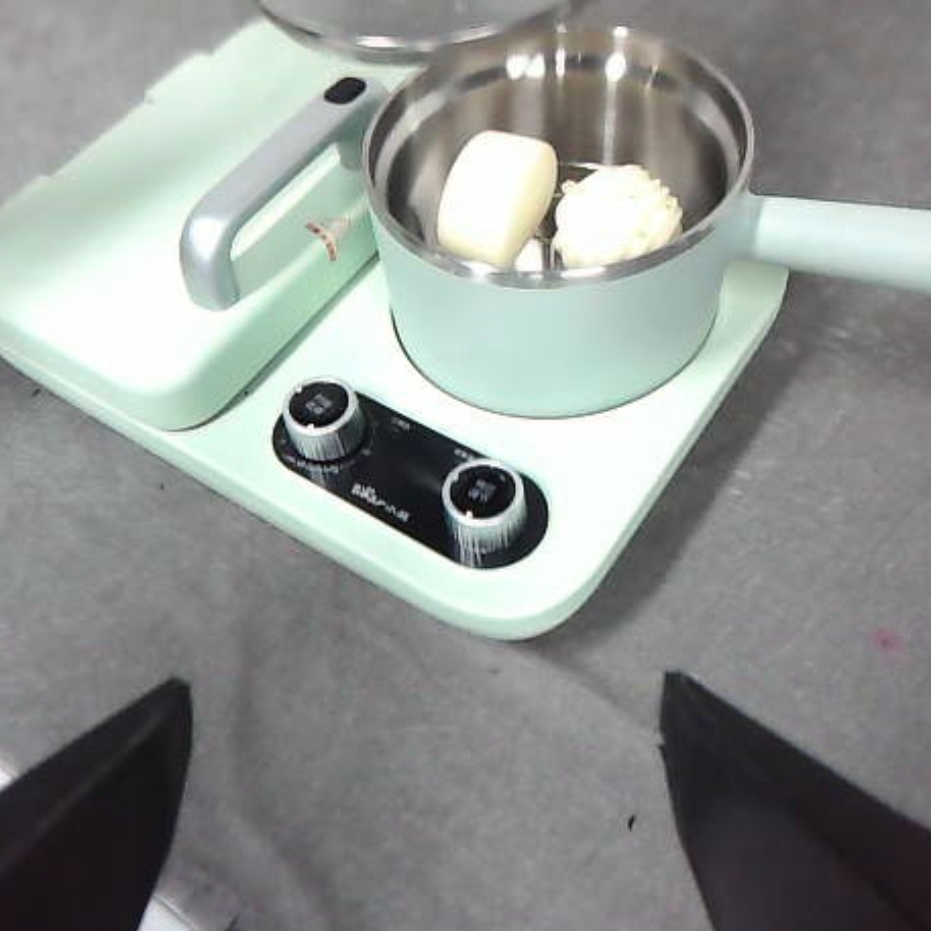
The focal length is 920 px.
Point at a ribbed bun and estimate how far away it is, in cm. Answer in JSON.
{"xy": [620, 214], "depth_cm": 36.9}
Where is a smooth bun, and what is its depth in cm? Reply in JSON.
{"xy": [491, 198], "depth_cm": 38.8}
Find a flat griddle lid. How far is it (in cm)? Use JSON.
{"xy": [123, 267], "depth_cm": 43.6}
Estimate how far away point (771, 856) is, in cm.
8.9
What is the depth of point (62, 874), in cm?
8.8
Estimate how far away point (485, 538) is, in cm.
35.9
